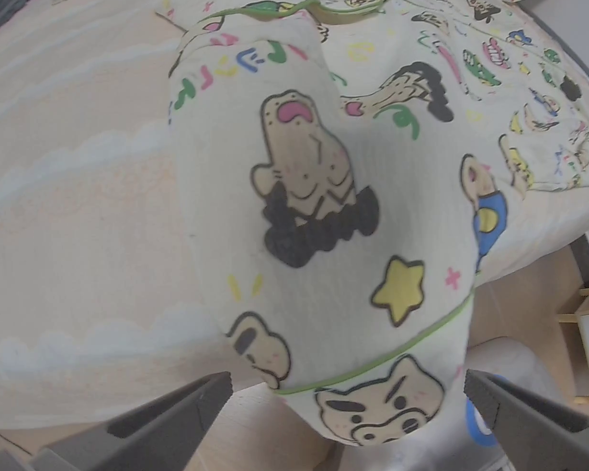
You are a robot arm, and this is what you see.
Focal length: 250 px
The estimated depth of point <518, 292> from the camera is 21.0 in.
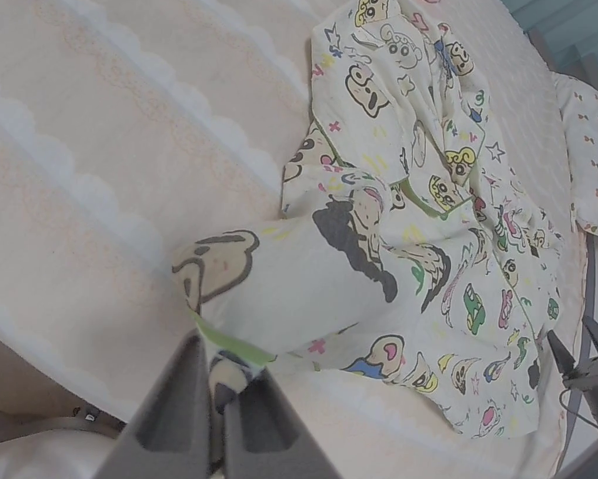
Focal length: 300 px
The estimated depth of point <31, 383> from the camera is 15.1 in.
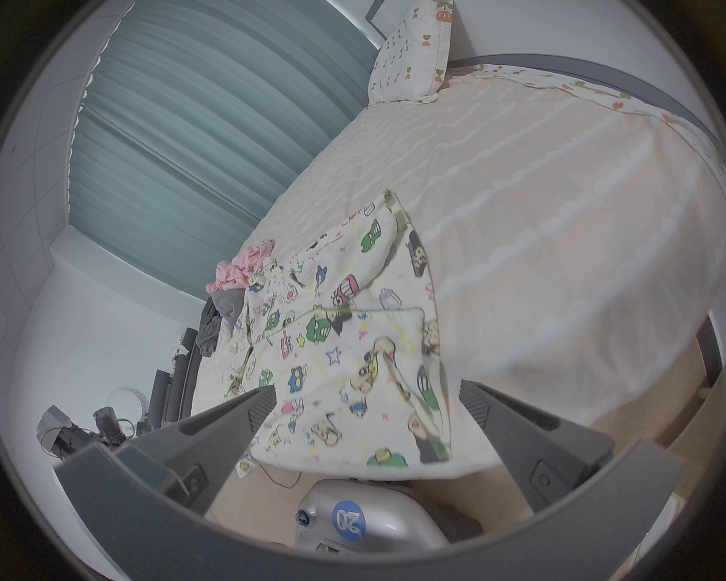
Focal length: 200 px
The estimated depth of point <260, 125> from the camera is 42.2 in.
